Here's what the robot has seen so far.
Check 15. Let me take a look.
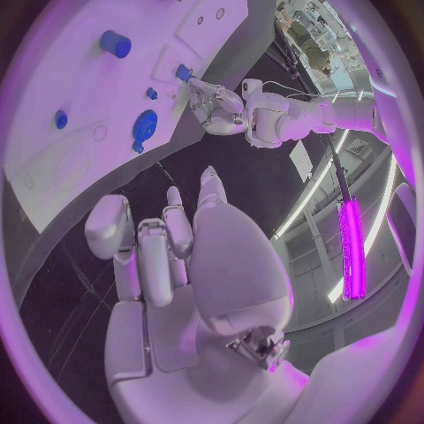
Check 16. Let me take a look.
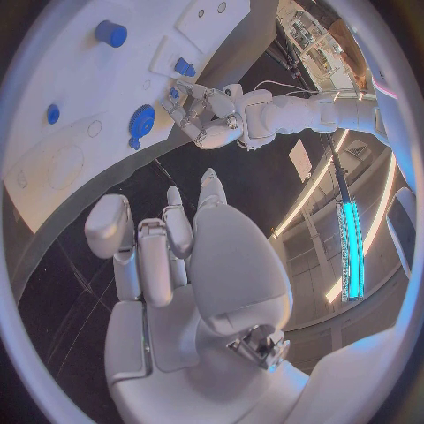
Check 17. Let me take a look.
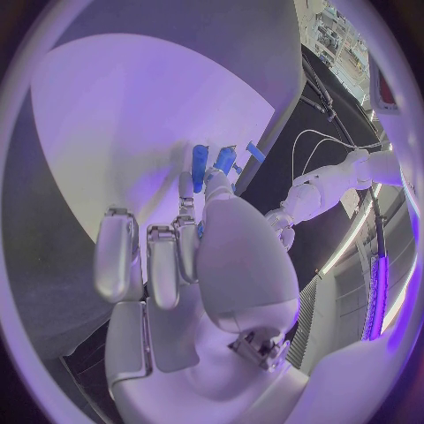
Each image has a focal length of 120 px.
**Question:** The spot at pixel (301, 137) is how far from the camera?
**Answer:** 0.50 meters

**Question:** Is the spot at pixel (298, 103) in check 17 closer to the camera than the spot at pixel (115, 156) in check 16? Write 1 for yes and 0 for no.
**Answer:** 0

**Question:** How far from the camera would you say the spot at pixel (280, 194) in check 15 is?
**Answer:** 1.02 meters

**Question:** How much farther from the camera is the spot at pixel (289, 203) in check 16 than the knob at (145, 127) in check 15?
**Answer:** 0.85 meters

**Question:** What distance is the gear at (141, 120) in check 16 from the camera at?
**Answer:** 0.18 meters

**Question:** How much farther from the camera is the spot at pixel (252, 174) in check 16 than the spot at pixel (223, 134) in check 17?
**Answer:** 0.84 meters

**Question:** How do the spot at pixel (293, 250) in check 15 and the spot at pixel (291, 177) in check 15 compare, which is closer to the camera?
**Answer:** the spot at pixel (291, 177) in check 15

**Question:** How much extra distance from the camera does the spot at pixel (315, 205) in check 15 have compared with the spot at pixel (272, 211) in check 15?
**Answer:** 1.21 meters

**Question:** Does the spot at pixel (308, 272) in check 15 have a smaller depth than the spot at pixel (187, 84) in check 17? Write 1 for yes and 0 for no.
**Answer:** 0

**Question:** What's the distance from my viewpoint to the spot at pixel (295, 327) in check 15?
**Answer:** 1.70 meters

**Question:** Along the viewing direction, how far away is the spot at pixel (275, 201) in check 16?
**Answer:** 1.04 meters

